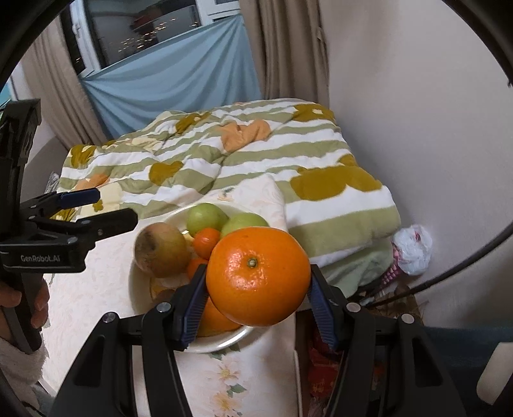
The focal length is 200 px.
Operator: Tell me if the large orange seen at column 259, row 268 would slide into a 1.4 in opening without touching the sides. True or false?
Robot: False
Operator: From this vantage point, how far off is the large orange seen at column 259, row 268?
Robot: It's about 89 mm away.
